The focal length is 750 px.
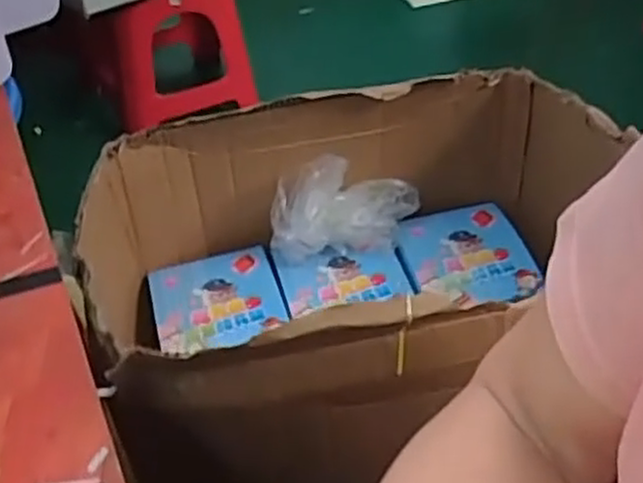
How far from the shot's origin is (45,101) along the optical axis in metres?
1.776

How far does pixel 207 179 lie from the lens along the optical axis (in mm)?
888

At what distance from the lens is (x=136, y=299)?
916 millimetres

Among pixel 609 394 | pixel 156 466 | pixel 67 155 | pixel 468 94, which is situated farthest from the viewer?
pixel 67 155

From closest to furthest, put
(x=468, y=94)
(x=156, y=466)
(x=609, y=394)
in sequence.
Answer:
1. (x=609, y=394)
2. (x=156, y=466)
3. (x=468, y=94)

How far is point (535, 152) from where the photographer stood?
0.926 meters

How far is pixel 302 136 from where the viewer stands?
0.884 meters

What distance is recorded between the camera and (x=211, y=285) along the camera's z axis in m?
0.890

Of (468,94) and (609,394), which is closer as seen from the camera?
(609,394)

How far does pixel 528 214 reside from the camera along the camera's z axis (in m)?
0.987

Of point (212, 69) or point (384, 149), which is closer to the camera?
point (384, 149)

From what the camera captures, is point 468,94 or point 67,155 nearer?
point 468,94

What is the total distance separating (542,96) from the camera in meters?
0.863

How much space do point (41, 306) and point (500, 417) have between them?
33.7 centimetres

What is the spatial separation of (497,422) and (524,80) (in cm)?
58.6

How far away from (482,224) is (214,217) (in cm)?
33.6

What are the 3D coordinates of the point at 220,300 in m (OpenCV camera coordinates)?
(-0.114, 0.066, 0.869)

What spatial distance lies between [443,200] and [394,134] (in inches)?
5.17

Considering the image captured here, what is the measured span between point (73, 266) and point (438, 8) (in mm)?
2085

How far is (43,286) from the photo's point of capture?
0.549 metres

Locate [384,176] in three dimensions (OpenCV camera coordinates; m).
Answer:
(0.082, -0.084, 0.963)

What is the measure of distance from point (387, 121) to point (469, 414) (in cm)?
57.6

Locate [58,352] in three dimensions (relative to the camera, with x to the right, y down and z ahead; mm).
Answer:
(-174, 73, 507)
